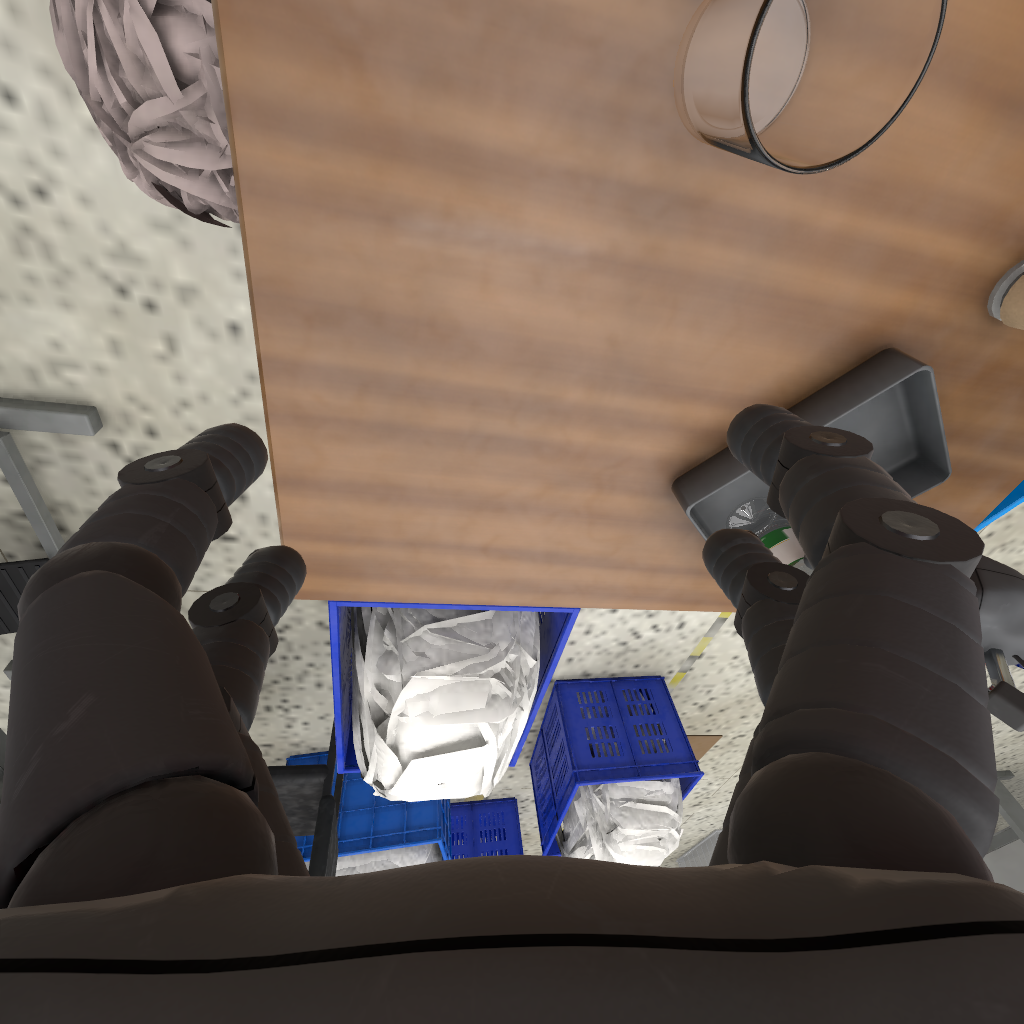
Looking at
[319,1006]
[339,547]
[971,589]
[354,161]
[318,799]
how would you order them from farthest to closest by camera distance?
[318,799] → [339,547] → [354,161] → [971,589] → [319,1006]

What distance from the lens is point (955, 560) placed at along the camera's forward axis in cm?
6.6

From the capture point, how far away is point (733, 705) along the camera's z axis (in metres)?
2.362

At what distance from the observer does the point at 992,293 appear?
0.372m

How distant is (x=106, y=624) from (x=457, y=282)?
30.9 centimetres

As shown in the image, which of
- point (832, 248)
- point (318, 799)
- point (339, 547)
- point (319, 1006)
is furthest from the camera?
point (318, 799)

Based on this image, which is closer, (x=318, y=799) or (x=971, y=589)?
(x=971, y=589)

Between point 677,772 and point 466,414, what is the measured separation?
1.842 meters

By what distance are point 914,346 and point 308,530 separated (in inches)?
20.37

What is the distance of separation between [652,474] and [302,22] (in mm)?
364

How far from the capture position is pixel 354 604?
34.23 inches

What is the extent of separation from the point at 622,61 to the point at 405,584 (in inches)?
16.48

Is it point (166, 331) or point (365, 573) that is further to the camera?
point (166, 331)

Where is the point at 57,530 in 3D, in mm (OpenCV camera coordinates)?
(-1100, 45, 1210)

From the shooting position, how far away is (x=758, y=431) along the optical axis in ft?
0.377

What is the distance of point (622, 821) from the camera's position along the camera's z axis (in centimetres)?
171.9

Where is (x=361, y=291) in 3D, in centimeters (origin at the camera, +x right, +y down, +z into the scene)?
(-9.6, -14.1, 31.9)

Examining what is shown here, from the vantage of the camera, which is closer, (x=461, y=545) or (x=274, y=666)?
(x=461, y=545)

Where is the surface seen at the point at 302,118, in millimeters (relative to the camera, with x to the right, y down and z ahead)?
(-110, -206, 262)

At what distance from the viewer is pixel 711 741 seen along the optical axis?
257.0 cm

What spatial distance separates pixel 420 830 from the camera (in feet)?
6.284

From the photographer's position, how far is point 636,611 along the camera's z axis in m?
1.805

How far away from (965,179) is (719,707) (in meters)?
2.431
